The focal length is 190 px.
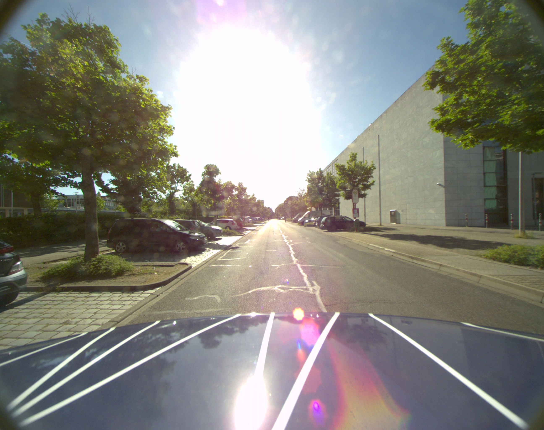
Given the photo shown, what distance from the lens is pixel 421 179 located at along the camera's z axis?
65.8ft

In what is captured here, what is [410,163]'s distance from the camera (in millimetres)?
21609

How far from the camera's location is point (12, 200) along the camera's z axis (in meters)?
31.3

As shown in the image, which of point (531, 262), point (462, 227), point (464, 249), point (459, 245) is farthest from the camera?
point (462, 227)

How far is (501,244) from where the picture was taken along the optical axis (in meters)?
8.31

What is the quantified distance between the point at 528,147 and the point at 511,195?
20.0m

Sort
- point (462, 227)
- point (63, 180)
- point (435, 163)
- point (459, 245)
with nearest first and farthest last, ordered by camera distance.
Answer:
1. point (459, 245)
2. point (63, 180)
3. point (462, 227)
4. point (435, 163)

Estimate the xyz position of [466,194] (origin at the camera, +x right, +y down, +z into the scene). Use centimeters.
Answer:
(1750, -201, 1731)

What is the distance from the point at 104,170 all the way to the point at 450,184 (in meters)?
24.3

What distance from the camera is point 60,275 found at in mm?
4736

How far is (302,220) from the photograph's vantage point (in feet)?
108

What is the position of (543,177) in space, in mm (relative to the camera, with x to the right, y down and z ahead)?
(24448, -3534, 17291)

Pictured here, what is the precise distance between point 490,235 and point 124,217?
2546 centimetres

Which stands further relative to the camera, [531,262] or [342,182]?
[342,182]

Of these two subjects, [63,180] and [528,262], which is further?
[63,180]

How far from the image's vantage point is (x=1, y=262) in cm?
321

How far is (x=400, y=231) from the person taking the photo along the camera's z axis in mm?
15894

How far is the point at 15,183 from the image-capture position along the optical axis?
35.4ft

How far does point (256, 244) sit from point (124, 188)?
565 inches

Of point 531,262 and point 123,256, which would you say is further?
point 123,256

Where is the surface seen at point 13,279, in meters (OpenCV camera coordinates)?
(-4.39, 1.06, 3.24)

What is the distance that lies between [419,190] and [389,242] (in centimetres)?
1418

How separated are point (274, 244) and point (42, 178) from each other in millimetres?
14900
